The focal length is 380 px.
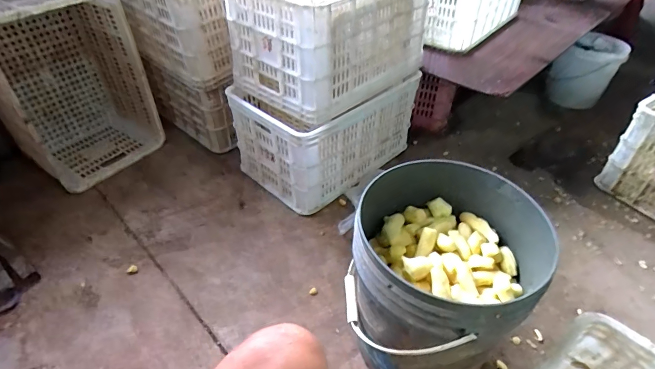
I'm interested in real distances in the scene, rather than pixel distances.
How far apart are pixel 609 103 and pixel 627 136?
53.0cm

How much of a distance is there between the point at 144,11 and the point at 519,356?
1.326 metres

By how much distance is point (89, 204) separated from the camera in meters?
1.198

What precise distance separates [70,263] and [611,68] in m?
1.990

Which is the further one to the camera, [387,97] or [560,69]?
[560,69]

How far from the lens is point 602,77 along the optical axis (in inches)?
59.22

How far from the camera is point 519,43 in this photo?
53.30 inches

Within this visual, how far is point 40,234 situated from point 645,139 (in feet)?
5.826

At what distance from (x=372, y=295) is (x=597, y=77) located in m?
1.483

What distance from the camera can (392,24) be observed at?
1004 millimetres

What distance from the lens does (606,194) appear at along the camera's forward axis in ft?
3.991

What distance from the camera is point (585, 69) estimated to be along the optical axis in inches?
59.59

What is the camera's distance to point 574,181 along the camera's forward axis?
1.314 meters

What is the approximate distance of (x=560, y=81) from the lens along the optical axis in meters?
1.593

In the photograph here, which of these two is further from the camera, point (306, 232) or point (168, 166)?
point (168, 166)

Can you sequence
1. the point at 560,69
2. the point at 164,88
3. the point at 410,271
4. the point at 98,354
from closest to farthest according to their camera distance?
the point at 410,271, the point at 98,354, the point at 164,88, the point at 560,69

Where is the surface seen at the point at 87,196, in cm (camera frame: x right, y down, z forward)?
(-77.0, 4.0, 121.1)

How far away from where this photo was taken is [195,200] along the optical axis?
3.887 feet

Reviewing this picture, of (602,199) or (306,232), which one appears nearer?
(306,232)

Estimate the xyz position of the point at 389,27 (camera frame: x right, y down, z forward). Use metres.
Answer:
(0.163, -0.415, 0.999)

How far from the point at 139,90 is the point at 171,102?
4.96 inches

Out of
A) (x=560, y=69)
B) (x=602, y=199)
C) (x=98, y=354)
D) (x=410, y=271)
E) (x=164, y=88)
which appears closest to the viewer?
(x=410, y=271)

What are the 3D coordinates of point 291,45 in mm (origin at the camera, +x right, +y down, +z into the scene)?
(-83, -322, 877)
